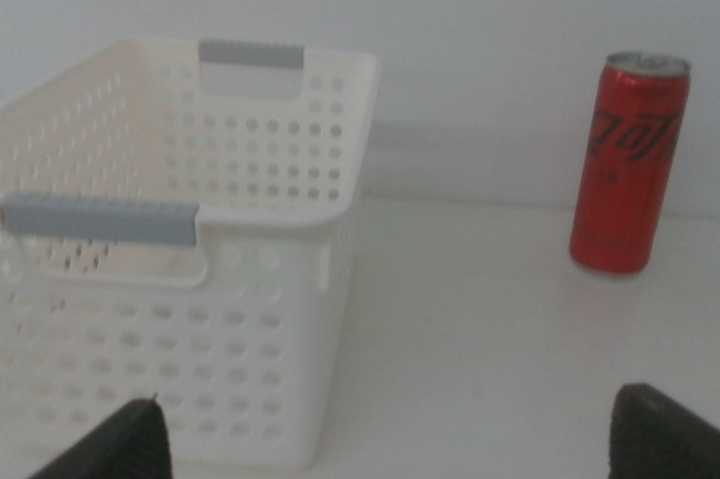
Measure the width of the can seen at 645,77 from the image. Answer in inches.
2.1in
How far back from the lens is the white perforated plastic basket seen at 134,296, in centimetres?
28.8cm
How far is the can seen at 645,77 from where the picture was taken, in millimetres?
441mm
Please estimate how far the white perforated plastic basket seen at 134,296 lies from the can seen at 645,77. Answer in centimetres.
32.7cm
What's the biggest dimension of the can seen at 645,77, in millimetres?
151mm
